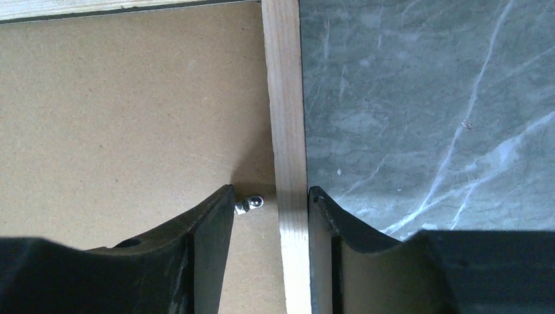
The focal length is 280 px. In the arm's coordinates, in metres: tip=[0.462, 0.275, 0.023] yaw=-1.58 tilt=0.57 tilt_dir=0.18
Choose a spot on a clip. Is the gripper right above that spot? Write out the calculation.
Clip: pixel (249, 205)
Where the gripper would land: (273, 187)
Gap right in the image ≈ -0.013 m
Gap up in the image ≈ -0.009 m
Image right, in the arm's axes = (cos(yaw), sin(yaw)) = (cos(-1.58), sin(-1.58)) = (-0.009, -1.000)
Image up, in the arm's axes = (-sin(yaw), cos(yaw)) = (1.000, -0.009)
Move = gap right · image right + gap up · image up = -0.013 · (-0.009, -1.000) + (-0.009) · (1.000, -0.009) = (-0.009, 0.013) m
Goal = tip + move = (0.462, 0.275) + (-0.009, 0.013) = (0.453, 0.288) m
Distance to move = √((-0.009)² + 0.013²) = 0.016 m
Lined up (within 0.02 m)? 0.016 < 0.02, so yes
